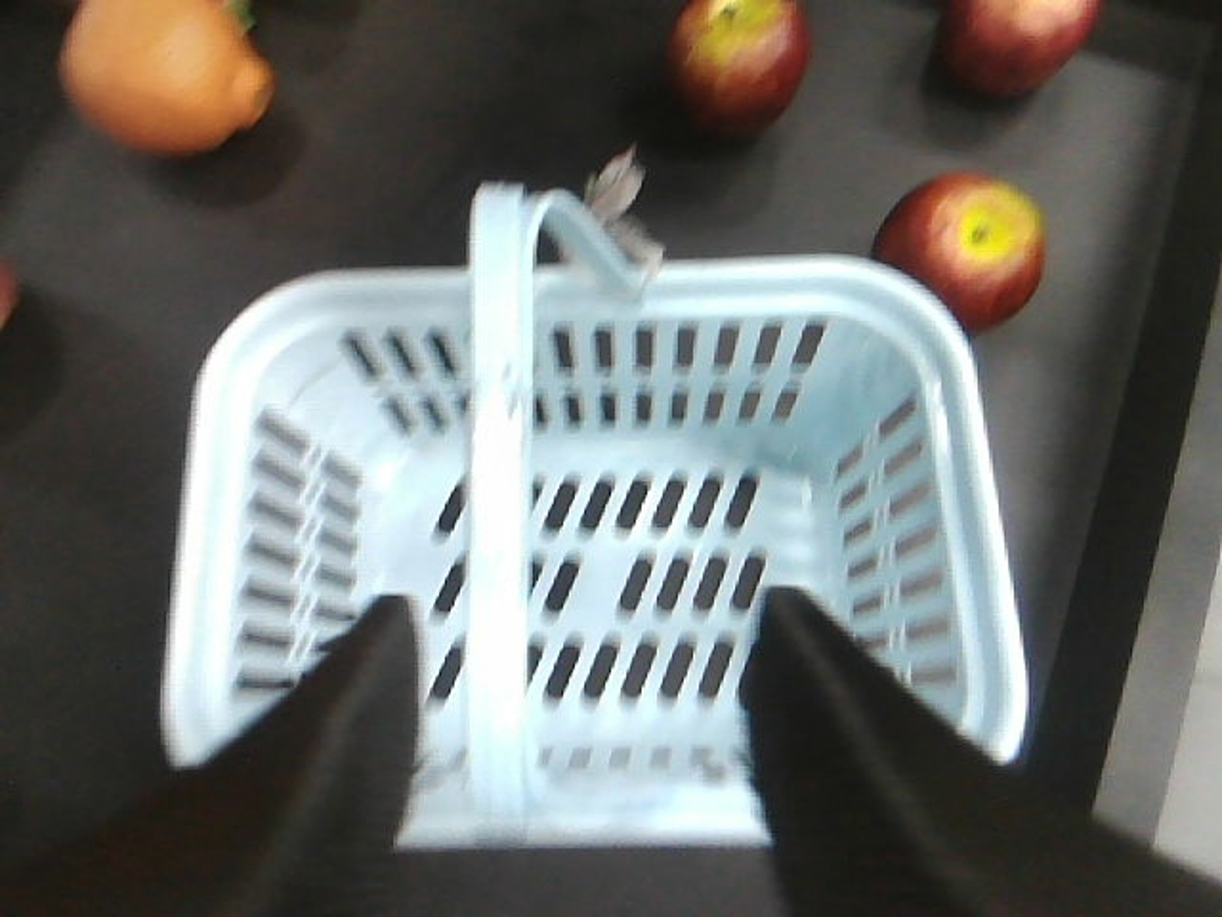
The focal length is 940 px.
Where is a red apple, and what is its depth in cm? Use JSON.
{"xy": [999, 46], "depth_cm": 49.8}
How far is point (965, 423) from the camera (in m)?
0.329
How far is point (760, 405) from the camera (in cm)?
44.3
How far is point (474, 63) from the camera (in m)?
0.573
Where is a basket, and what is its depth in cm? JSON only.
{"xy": [732, 428], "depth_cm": 47.0}
